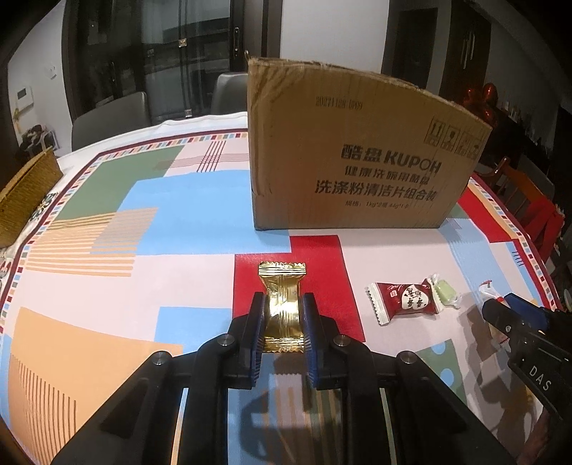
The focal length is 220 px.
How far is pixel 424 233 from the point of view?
0.728 ft

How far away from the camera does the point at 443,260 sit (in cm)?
19.7

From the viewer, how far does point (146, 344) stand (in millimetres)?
129

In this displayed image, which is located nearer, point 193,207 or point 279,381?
point 279,381

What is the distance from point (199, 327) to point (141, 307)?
0.056 m

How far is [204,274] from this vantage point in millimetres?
175

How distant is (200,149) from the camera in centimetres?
34.7

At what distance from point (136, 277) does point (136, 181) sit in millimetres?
191

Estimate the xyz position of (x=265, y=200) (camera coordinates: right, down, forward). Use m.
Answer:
(-0.015, -0.036, 0.182)

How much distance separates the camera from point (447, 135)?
0.132 meters

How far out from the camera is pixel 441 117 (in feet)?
0.393

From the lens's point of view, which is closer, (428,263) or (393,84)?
(393,84)

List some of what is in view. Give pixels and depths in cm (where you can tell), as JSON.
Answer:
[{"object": "gold foil-wrapped snack", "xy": [282, 275], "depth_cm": 13.0}, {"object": "woven basket", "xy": [25, 193]}]

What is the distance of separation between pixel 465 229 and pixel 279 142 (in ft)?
0.938

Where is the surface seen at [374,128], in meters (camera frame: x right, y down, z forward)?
(0.066, -0.083, 0.134)

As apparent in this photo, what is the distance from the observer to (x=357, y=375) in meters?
0.056

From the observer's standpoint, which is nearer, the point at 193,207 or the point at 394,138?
the point at 394,138

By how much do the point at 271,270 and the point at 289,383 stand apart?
0.076 metres
